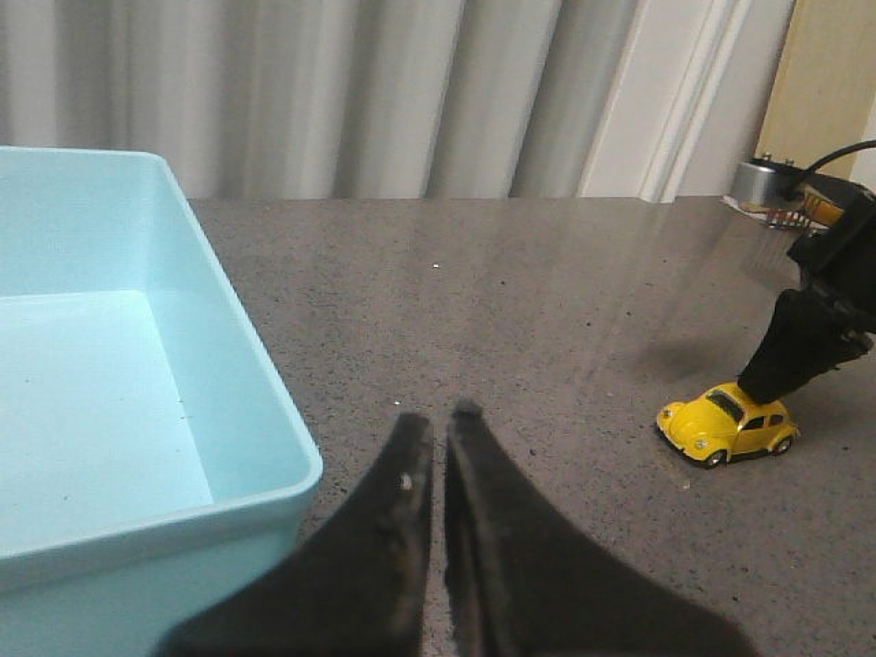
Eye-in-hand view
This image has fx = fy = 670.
**What width must the gripper clear to close on the car at (719, 427)?
(A) 10.6 cm (B) 4.9 cm**
B

**Give an estimate of the distance between the box at (162, 466) and the car at (719, 427).
(A) 33.8 cm (B) 16.0 cm**
A

**What's the physical length of the car at (719, 427)?
(A) 4.1 cm (B) 8.4 cm**
B

**Estimate the camera's range to the car at (719, 427).
(A) 80.2 cm (B) 44.4 cm**
B

